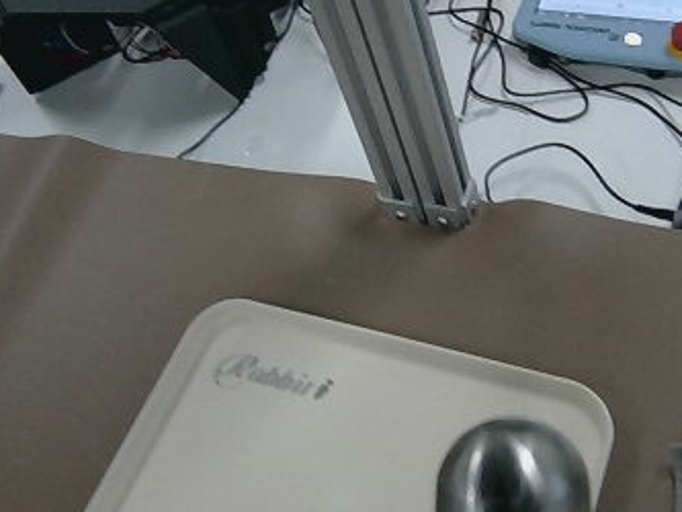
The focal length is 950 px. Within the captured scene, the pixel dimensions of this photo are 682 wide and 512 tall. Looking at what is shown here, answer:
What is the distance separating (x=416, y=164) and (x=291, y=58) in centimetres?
40.8

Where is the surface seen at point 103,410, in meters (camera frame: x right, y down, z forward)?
(-0.165, 0.107, 0.689)

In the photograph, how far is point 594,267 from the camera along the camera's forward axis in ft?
2.096

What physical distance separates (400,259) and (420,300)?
39 millimetres

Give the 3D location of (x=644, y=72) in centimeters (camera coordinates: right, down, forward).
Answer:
(28.6, -17.3, 86.5)

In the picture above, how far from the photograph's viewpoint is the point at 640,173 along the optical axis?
802 millimetres

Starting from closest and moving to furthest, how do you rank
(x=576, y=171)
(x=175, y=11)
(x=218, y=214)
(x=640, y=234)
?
(x=640, y=234)
(x=218, y=214)
(x=576, y=171)
(x=175, y=11)

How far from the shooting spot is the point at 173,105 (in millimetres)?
1014

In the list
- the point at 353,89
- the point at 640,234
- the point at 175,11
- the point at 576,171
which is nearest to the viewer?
the point at 353,89

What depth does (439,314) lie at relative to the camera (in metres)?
0.652

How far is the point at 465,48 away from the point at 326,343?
1.378 feet

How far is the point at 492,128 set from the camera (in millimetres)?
879

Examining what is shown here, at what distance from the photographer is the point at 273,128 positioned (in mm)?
958

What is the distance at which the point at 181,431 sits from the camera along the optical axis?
0.660 m

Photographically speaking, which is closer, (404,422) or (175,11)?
(404,422)

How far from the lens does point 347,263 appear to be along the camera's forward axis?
698 mm

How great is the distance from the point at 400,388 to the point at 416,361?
21 mm

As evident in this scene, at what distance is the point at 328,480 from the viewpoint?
0.608 metres

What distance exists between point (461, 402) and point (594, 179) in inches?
11.58

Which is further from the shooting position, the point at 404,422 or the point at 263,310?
the point at 263,310

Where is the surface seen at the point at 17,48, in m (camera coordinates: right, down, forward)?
(-0.339, -0.220, 1.024)

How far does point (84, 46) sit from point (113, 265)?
39.4 cm

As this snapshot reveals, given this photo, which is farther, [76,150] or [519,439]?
[76,150]
